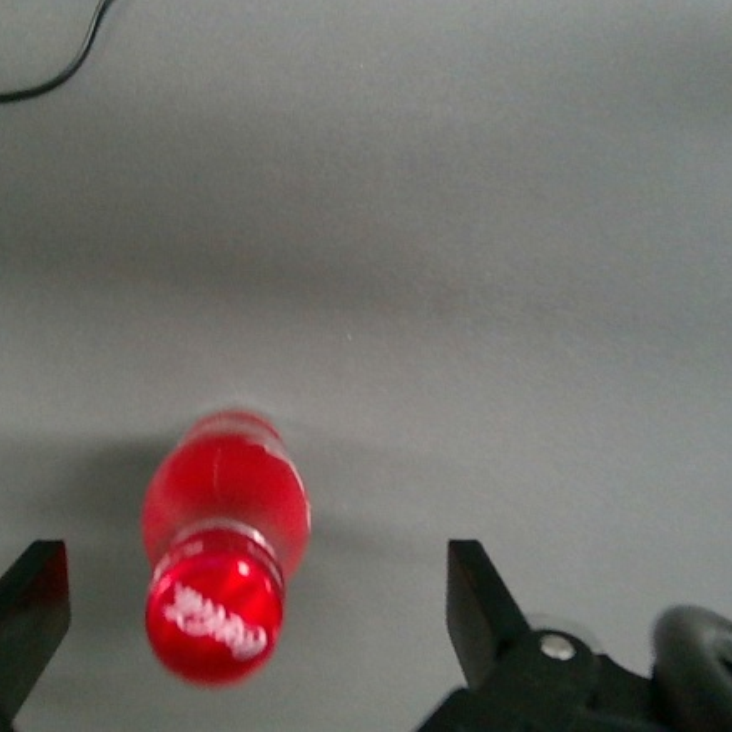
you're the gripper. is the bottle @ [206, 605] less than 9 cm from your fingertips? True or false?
True

